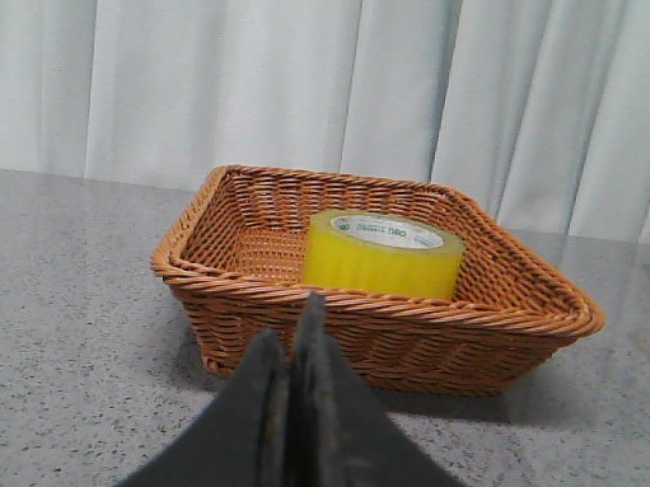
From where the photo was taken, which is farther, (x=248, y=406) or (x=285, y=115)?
(x=285, y=115)

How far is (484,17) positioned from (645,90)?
8.79 inches

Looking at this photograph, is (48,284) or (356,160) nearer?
(48,284)

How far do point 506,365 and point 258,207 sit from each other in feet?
1.10

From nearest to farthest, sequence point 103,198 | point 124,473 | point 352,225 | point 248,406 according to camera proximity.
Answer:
point 248,406 < point 124,473 < point 352,225 < point 103,198

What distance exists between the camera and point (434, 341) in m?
0.33

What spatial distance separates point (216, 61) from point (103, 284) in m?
0.38

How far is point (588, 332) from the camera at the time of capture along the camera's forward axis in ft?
1.06

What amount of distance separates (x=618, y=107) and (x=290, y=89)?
40.3cm

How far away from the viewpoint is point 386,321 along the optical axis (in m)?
0.31

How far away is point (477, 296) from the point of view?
456 millimetres

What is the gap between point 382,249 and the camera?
402 mm

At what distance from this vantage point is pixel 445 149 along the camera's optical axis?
781 millimetres

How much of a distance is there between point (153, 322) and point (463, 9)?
0.53m

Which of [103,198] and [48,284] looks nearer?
[48,284]

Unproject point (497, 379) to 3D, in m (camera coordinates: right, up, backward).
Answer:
(0.097, -0.076, -0.356)

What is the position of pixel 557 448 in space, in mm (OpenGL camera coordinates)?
(119, -105, -329)

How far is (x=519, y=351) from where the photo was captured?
0.34m

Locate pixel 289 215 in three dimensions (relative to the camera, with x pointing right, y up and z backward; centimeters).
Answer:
(-3.6, 2.8, -62.1)

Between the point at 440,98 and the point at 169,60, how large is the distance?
0.33 meters

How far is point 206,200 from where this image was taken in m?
0.48

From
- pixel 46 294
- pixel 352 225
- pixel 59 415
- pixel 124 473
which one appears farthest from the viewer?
pixel 352 225

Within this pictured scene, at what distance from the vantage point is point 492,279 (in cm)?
45.0
